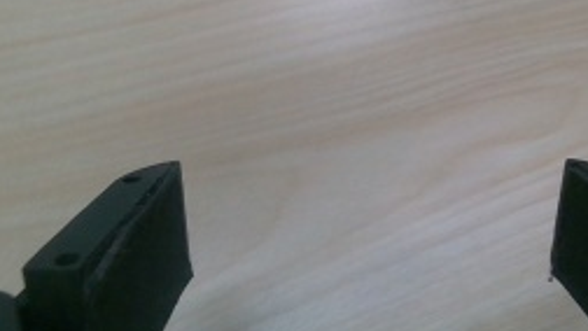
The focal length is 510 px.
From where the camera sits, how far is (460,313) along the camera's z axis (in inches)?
4.77

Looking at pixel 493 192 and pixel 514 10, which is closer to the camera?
pixel 493 192

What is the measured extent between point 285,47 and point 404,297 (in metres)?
0.089

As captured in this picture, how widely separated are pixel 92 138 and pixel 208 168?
3.6 centimetres

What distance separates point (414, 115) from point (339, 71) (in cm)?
2.8

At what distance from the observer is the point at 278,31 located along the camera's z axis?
17.1cm

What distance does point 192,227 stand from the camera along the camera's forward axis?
0.440 feet

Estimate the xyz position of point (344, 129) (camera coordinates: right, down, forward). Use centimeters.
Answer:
(1.5, -1.1, 15.0)

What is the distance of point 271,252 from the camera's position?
0.130 m

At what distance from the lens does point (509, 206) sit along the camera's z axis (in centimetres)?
13.6

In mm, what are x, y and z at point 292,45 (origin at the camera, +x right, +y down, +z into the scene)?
(0, -40, 168)

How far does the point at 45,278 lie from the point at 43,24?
13.7 centimetres

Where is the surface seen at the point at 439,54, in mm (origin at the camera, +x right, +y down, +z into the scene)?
(49, -37, 165)

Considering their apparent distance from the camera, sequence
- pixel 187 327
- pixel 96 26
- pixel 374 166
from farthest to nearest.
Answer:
1. pixel 96 26
2. pixel 374 166
3. pixel 187 327

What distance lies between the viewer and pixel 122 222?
0.248 feet

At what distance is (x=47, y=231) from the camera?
133 millimetres

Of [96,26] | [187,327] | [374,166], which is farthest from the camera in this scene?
[96,26]

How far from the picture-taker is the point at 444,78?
16.0 cm

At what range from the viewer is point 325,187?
0.140 meters

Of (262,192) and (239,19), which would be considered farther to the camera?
(239,19)

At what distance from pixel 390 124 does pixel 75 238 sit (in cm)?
10.2

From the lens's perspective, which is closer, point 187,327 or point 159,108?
point 187,327
